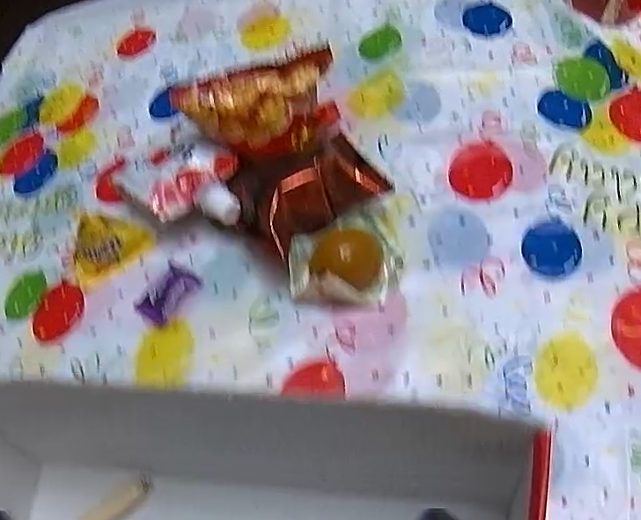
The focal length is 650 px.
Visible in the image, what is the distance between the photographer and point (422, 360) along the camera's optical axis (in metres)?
0.358

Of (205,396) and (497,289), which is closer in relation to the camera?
(205,396)

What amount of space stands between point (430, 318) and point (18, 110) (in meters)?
0.433

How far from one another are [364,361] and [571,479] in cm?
13.1

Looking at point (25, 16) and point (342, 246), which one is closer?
point (342, 246)

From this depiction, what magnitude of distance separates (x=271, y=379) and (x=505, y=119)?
0.806 feet

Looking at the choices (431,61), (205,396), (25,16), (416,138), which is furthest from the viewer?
(25,16)

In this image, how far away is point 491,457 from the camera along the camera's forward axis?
25.4 centimetres

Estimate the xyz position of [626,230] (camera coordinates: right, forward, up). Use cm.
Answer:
(19.1, 38.1, 2.4)

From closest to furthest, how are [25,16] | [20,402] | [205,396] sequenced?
[205,396]
[20,402]
[25,16]

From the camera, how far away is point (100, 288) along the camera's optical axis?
42.4cm

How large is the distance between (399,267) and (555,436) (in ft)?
0.443

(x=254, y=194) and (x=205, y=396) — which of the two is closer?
(x=205, y=396)

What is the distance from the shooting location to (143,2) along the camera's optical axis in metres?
0.630

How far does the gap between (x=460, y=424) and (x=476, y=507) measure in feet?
0.306

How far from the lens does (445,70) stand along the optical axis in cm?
48.6

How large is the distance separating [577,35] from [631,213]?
0.177 meters

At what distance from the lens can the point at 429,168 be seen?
1.423 feet

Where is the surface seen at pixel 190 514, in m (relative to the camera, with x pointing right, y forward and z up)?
(-0.067, 0.325, -0.134)

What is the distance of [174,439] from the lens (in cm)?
29.4

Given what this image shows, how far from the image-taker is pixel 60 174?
50.0 cm

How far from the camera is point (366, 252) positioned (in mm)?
379

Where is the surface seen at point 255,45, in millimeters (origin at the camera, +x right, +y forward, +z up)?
(-50, 546, 186)
